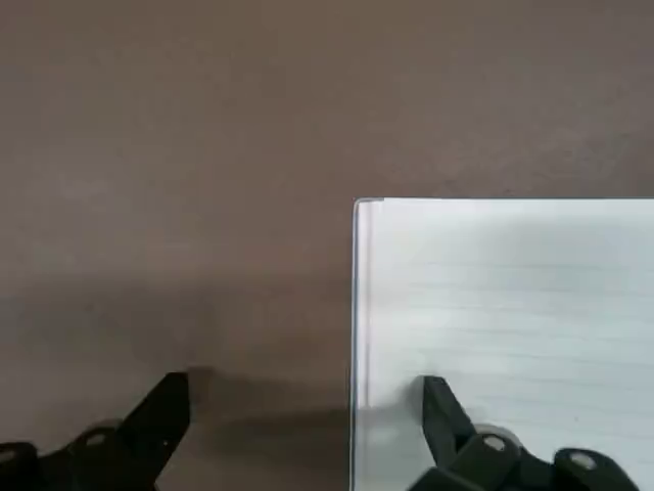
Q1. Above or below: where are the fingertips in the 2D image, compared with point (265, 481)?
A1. Above

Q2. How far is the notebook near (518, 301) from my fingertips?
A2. About 8.5 centimetres

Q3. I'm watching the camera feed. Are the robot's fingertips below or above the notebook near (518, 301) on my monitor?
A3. Below

